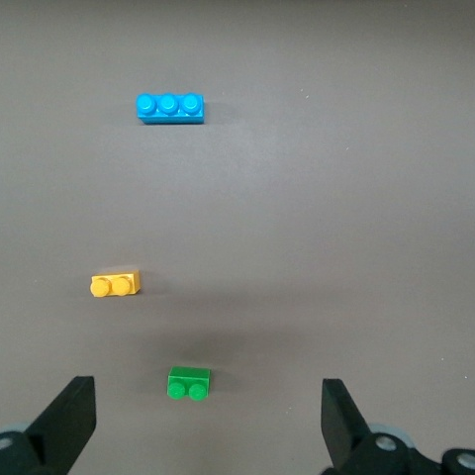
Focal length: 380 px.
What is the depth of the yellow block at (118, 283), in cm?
54.3
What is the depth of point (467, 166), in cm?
60.7
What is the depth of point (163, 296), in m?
0.615
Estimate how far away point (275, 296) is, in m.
0.620
